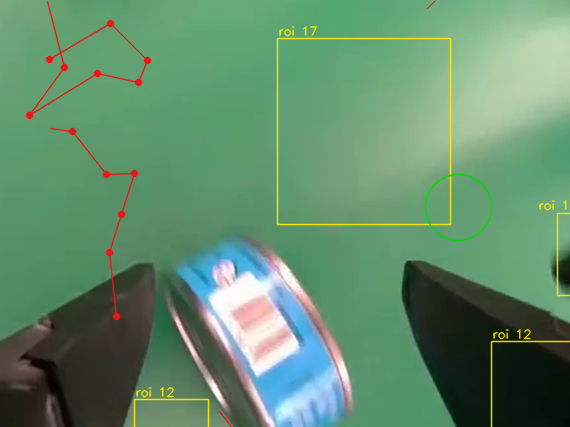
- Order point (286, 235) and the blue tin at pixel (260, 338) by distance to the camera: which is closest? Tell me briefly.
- The blue tin at pixel (260, 338) is nearer the lens.
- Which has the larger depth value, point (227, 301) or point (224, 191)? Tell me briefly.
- Point (224, 191) is the more distant one.
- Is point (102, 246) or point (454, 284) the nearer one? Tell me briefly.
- Point (454, 284) is the nearer one.
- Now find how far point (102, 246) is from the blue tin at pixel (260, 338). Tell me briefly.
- ~10.4 centimetres
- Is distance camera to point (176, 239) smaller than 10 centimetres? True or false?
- False
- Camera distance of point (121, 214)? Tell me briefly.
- About 20.3 centimetres.
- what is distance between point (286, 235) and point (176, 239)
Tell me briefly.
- Close to 6.2 centimetres.
